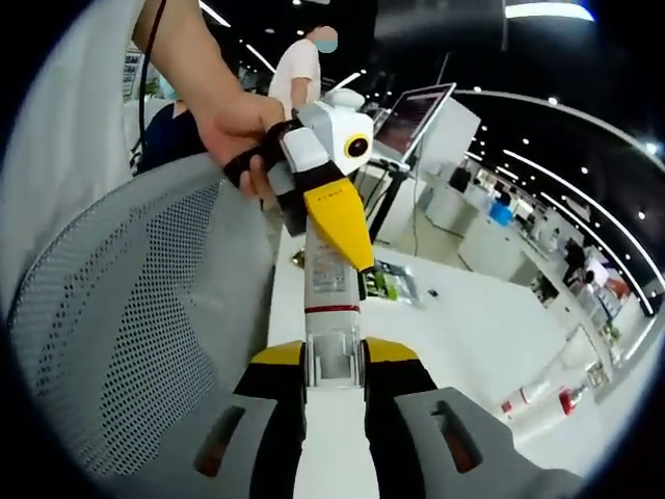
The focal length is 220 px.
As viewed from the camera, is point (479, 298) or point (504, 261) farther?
point (504, 261)

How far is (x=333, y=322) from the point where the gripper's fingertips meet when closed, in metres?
0.036

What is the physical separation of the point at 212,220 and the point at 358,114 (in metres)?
0.168

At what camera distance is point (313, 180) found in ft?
0.368

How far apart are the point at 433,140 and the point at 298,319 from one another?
4543 millimetres

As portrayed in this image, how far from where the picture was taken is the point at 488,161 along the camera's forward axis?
449.4 cm

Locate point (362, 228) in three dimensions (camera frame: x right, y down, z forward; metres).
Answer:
(0.013, -0.008, 0.102)

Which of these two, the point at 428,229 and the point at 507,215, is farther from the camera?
the point at 428,229

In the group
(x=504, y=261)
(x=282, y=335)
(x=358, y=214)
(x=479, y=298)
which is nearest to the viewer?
(x=358, y=214)

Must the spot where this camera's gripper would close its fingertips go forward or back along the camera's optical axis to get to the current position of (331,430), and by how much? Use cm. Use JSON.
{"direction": "forward", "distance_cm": 2.7}

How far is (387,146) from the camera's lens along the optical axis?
550 mm

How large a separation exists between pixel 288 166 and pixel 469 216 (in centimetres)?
390.2

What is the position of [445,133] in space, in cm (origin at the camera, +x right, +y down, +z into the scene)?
(223.4, -223.7, 361.9)

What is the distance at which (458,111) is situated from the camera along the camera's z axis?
337.8 centimetres

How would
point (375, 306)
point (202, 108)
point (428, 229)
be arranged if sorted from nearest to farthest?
1. point (202, 108)
2. point (375, 306)
3. point (428, 229)

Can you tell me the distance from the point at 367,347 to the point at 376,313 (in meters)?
0.232

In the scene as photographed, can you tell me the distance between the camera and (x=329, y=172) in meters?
0.114

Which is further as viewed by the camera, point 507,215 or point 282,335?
point 507,215

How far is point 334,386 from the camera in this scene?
85mm

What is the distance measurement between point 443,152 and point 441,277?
14.089 ft

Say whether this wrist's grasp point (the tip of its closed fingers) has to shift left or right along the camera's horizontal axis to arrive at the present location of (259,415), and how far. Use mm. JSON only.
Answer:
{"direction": "left", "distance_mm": 33}

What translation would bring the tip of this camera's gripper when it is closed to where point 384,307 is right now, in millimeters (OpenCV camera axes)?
(70, 45, 208)

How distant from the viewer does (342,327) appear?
0.320ft

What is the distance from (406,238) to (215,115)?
2633 mm

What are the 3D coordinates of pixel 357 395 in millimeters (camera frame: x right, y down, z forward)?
(26, 165, 198)

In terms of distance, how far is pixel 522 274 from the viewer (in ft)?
7.194

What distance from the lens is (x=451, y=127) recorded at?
355.4 centimetres
